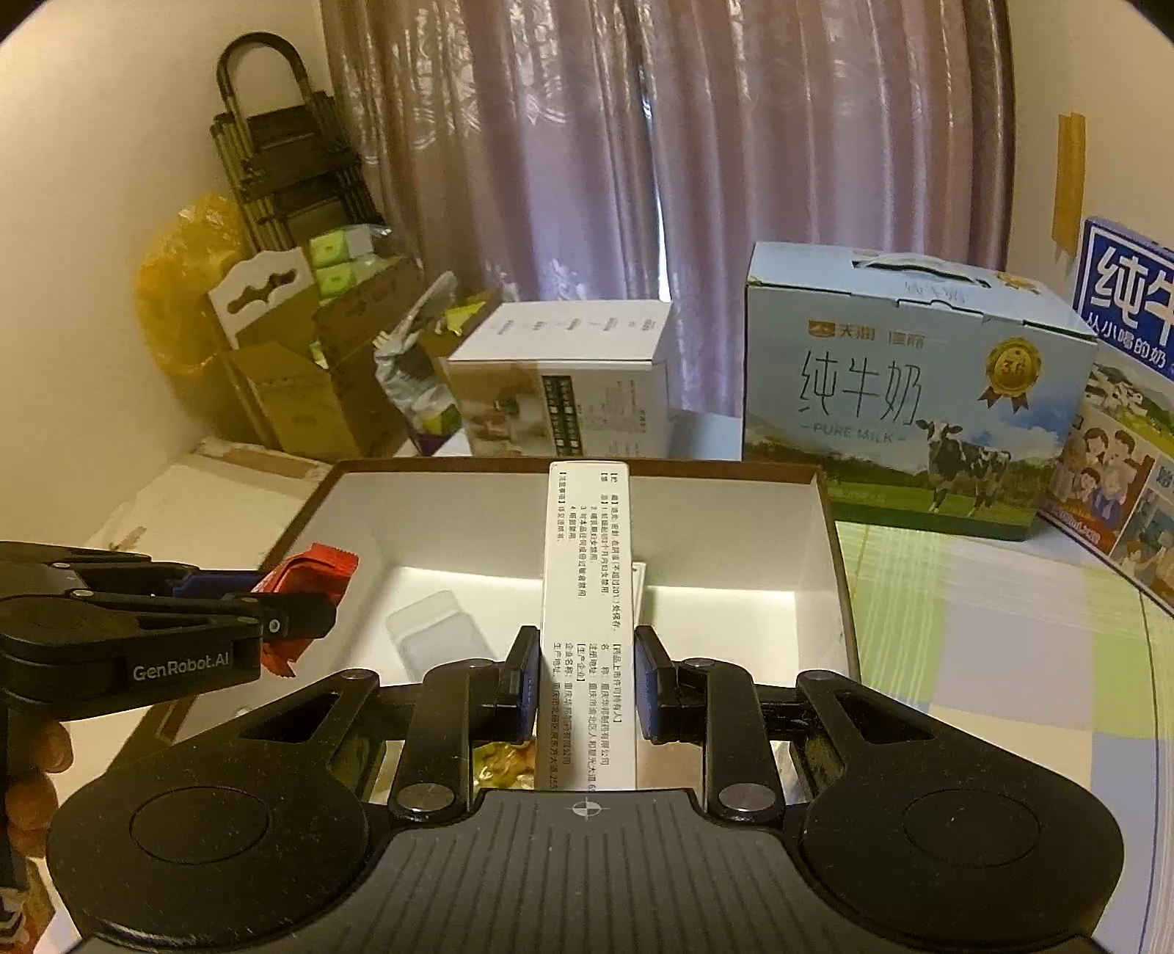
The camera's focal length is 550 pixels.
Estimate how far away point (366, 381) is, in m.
1.10
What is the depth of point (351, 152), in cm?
146.8
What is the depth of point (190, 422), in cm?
132.1
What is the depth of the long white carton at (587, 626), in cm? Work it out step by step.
True size ~ 2.3 cm
Edge pixels: (541, 626), (635, 626)
Size in the image = 635 - 541 = 94 px
Depth = focal length * true size / size in the image = 550 * 2.3 / 94 = 13.5 cm
